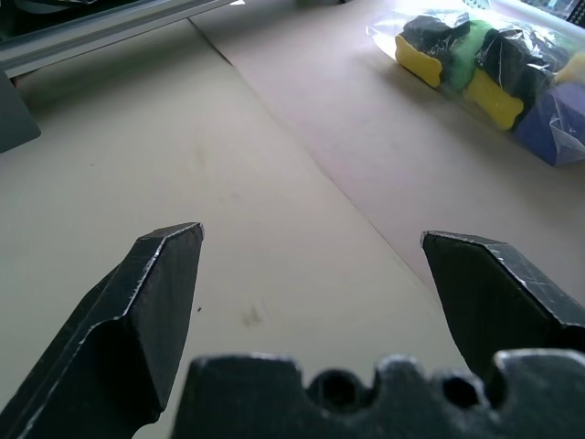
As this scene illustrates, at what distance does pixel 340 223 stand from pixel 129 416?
208 millimetres

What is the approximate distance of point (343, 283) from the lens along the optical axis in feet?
0.745

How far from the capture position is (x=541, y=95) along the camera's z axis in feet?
1.002

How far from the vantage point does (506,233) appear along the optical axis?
263 millimetres

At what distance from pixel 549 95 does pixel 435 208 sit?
0.147 m

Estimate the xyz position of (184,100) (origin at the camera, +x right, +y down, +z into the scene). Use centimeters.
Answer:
(-9.8, -11.1, 33.5)

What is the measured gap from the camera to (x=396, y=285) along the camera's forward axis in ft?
0.754

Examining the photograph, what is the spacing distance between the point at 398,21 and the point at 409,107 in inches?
4.25

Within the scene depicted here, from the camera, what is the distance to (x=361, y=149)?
0.312m

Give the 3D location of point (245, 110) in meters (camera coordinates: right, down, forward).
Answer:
(-0.041, -0.101, 0.334)

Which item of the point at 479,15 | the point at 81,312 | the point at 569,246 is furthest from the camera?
the point at 479,15

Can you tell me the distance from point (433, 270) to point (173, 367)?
0.070 meters

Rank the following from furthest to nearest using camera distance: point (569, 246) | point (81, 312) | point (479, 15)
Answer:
point (479, 15) → point (569, 246) → point (81, 312)

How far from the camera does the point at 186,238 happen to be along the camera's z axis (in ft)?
0.299

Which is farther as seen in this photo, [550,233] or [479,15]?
[479,15]

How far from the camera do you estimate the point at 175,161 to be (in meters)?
0.284

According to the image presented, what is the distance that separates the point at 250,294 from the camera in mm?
217

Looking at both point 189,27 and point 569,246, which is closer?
point 569,246

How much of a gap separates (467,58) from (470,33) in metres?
0.023

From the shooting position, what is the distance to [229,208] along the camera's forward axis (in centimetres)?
25.9

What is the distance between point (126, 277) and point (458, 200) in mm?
271

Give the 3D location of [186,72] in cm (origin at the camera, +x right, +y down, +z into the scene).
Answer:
(-10.5, -14.8, 36.3)

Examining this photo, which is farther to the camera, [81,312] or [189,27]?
[189,27]
